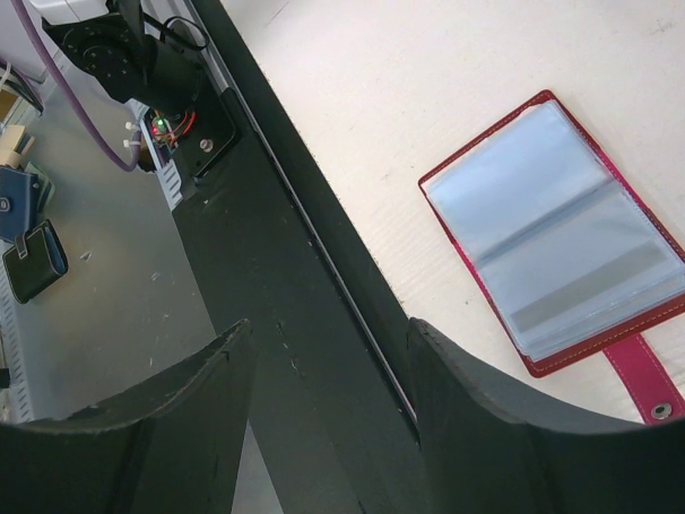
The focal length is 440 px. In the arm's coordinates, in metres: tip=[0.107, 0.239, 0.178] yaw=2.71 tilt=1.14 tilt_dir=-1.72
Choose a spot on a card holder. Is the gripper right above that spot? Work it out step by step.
Card holder: pixel (577, 266)
Spot straight below the gripper: (467, 340)
Offset right in the picture ≈ 0.069 m
Offset up in the picture ≈ 0.042 m
Picture right, in the arm's axes = (cos(yaw), sin(yaw)) = (cos(2.71), sin(2.71)) = (-0.908, 0.418)
Picture up, in the arm's axes = (-sin(yaw), cos(yaw)) = (-0.418, -0.908)
Move = offset right × picture right + offset up × picture up = 0.069 × (-0.908, 0.418) + 0.042 × (-0.418, -0.908) = (-0.080, -0.009) m
New position = tip + move = (0.107, 0.239) + (-0.080, -0.009) = (0.027, 0.230) m
Length of the move = √((-0.080)² + (-0.009)²) = 0.081 m
Lined up (within 0.02 m)? 0.081 ≥ 0.02, so no
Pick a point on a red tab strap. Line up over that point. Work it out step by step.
Red tab strap: pixel (655, 394)
Spot straight below the gripper: (467, 340)
Offset right in the picture ≈ 0.099 m
Offset up in the picture ≈ -0.030 m
Picture right, in the arm's axes = (cos(yaw), sin(yaw)) = (cos(2.71), sin(2.71)) = (-0.908, 0.418)
Picture up, in the arm's axes = (-sin(yaw), cos(yaw)) = (-0.418, -0.908)
Move = offset right × picture right + offset up × picture up = 0.099 × (-0.908, 0.418) + (-0.030) × (-0.418, -0.908) = (-0.077, 0.069) m
New position = tip + move = (0.107, 0.239) + (-0.077, 0.069) = (0.030, 0.308) m
Length of the move = √((-0.077)² + 0.069²) = 0.103 m
Lined up to begin with (within 0.02 m)? 0.103 ≥ 0.02, so no
